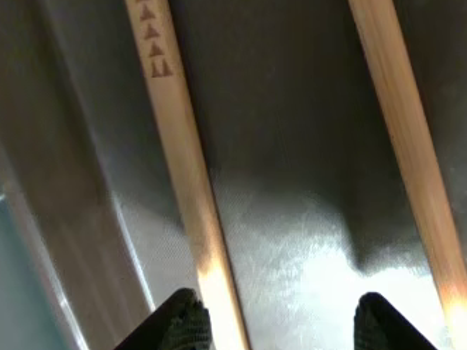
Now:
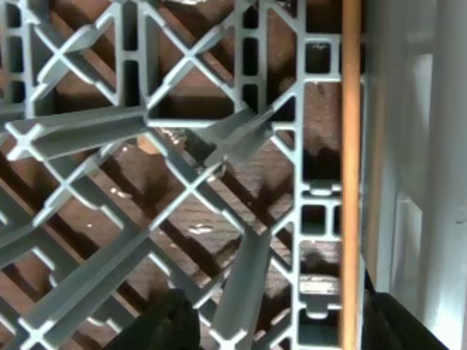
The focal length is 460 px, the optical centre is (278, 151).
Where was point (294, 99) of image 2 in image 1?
out of view
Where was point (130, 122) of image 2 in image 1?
out of view
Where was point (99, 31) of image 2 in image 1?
out of view
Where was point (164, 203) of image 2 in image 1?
out of view
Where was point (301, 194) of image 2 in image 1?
out of view
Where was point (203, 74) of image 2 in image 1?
out of view
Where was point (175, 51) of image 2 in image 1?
out of view
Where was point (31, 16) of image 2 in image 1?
out of view
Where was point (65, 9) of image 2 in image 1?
out of view
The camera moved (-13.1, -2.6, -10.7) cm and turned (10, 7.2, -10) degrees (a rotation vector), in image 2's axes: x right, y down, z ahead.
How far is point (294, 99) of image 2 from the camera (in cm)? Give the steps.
Same point in image 1: out of view, so can't triangulate
Depth ≈ 18.9 cm
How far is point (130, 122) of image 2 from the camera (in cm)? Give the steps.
Same point in image 1: out of view, so can't triangulate
Depth ≈ 17.9 cm
